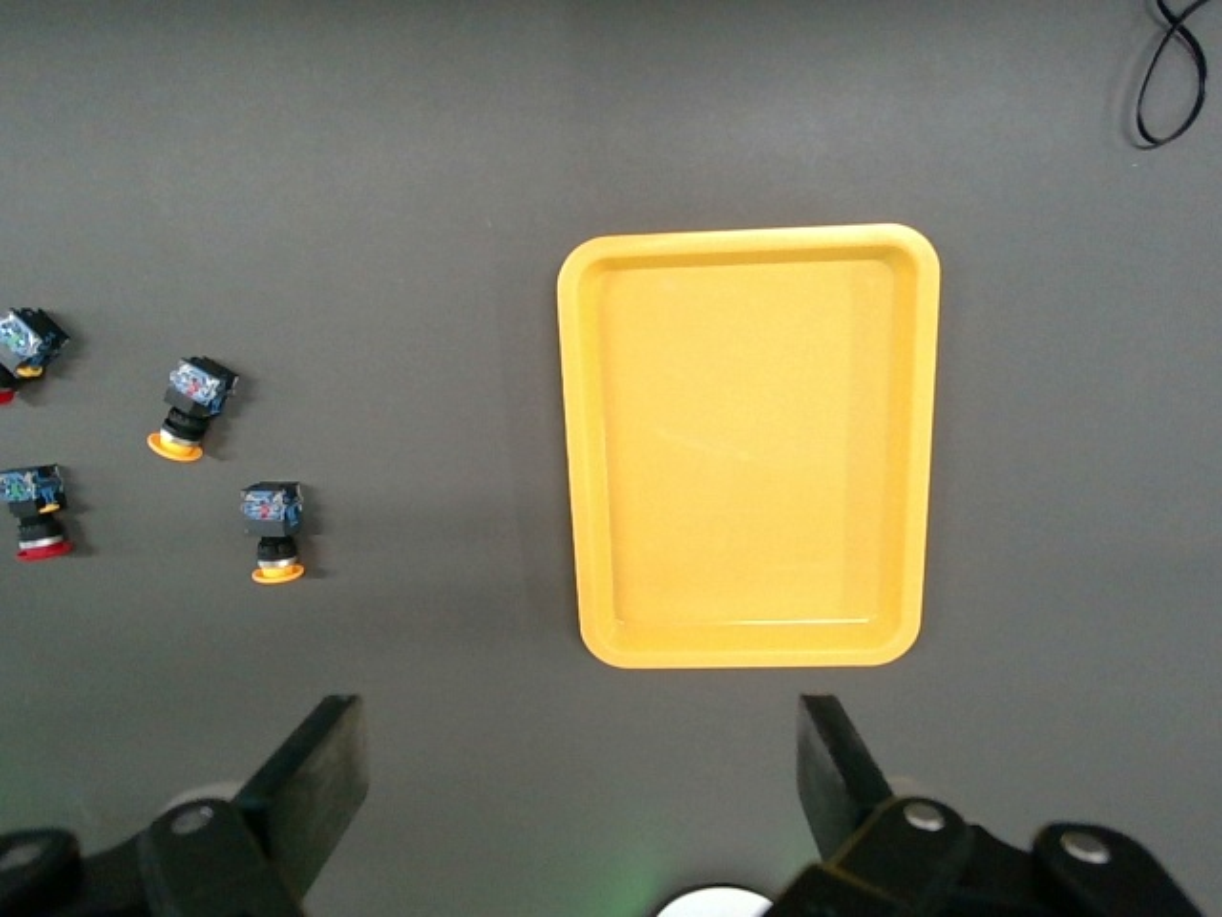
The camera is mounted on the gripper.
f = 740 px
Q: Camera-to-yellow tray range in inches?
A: Roughly 22.4 inches from the viewpoint.
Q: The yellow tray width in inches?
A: Somewhere near 10.4 inches.
